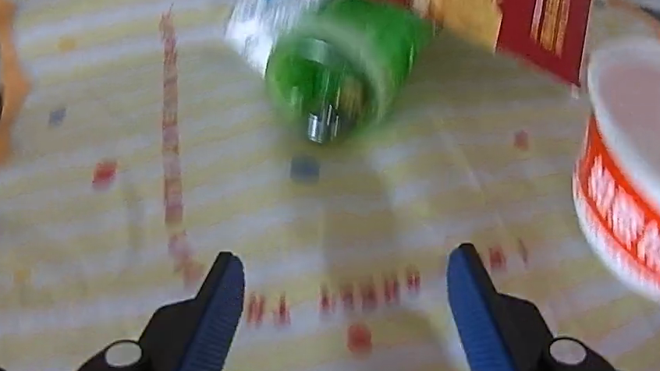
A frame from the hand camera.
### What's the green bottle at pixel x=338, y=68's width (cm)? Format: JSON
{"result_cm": 6.4}

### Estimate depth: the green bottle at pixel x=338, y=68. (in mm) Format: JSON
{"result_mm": 236}

